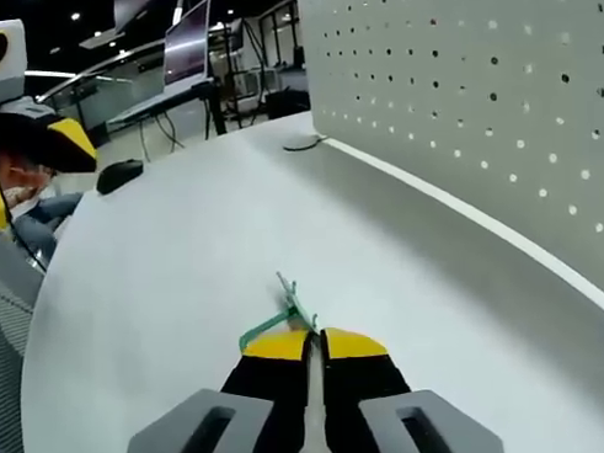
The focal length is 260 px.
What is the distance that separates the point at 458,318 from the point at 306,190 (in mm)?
181

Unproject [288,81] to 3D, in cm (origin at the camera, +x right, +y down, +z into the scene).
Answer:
(-16.4, -156.5, 251.3)

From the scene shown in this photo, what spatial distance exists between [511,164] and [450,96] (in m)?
0.068

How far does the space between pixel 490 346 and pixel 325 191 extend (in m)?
0.194

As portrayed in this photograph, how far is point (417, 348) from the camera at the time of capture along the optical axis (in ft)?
0.369

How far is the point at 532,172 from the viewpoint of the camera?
11.8 centimetres

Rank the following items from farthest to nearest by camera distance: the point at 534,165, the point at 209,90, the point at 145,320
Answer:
the point at 209,90 > the point at 145,320 > the point at 534,165

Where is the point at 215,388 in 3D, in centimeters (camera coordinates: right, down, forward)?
(-4.5, 8.4, 11.0)

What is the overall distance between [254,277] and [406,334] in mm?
103

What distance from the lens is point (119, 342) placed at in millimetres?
132

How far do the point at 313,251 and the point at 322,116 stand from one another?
0.746 ft

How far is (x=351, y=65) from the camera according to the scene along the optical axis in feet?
0.777

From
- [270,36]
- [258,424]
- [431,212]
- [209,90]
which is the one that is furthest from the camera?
[270,36]

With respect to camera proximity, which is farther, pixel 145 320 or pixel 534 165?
pixel 145 320

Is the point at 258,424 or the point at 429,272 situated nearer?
the point at 258,424

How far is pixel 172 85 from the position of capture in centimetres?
68.4

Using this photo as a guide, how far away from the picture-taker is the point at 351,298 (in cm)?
14.6

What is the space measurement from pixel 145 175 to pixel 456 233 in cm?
44.7

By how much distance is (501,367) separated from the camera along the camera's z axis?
0.088 meters

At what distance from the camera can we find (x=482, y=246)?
0.155m

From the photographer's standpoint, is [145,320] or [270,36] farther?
[270,36]

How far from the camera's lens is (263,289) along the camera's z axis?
161mm

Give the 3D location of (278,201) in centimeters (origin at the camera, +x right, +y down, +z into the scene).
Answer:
(-2.2, -2.4, 24.6)
